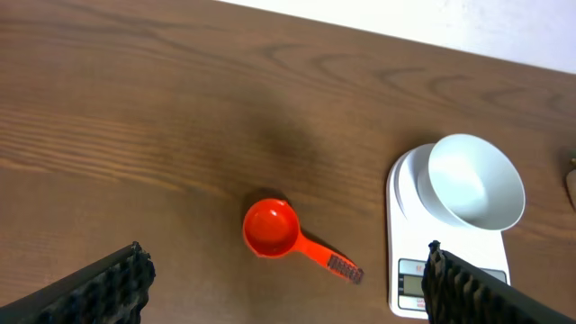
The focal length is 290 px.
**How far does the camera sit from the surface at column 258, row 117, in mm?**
around 424 mm

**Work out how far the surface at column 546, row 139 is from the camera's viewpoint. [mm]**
around 501 mm

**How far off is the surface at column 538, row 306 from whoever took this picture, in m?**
around 0.062 m

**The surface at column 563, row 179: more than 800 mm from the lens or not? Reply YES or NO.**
NO

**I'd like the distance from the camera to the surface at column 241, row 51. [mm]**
around 472 mm

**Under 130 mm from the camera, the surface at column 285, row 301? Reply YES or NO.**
NO

